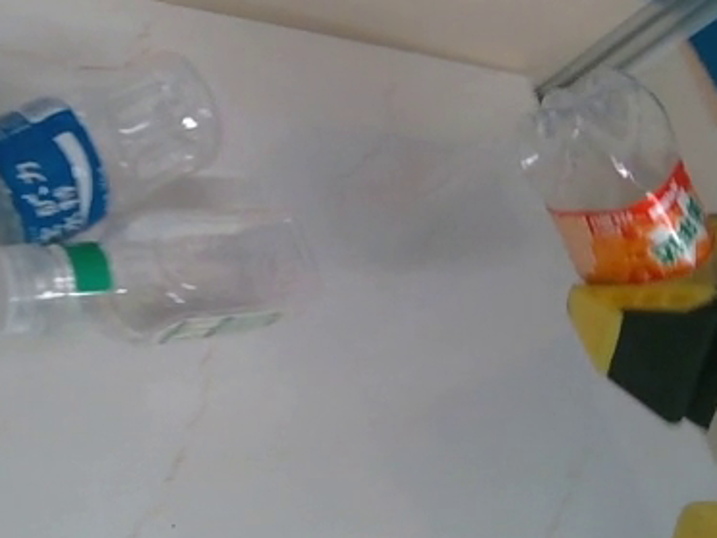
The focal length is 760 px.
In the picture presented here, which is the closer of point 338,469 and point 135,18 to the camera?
point 338,469

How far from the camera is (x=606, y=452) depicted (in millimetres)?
593

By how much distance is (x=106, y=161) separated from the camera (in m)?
0.345

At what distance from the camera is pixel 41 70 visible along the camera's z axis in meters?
0.413

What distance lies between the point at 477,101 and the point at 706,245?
1.318ft

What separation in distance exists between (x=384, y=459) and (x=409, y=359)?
0.076 m

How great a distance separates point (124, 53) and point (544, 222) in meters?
0.399

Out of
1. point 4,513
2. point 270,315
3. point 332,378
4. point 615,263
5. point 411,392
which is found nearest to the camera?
point 4,513

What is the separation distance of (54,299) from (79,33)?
0.209 meters

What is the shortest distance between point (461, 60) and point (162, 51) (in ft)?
1.125

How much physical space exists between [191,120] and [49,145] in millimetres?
83

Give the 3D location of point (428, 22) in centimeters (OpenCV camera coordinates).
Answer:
(5.9, -21.1, 65.6)

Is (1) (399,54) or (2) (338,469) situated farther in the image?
(1) (399,54)

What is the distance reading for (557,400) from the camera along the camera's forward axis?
58.5cm

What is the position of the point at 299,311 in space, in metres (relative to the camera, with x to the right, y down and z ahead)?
(-0.036, 0.026, 0.458)

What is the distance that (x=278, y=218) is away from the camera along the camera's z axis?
479 mm

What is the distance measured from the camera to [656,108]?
0.338 metres

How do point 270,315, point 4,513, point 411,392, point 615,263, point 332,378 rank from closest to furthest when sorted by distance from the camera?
point 4,513 < point 615,263 < point 270,315 < point 332,378 < point 411,392

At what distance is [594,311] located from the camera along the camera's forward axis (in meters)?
0.347

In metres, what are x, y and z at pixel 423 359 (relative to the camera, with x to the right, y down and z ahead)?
(0.041, 0.060, 0.509)

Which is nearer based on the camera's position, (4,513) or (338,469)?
(4,513)

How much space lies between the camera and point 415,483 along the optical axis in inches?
17.98

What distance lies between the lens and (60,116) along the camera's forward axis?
33.0cm
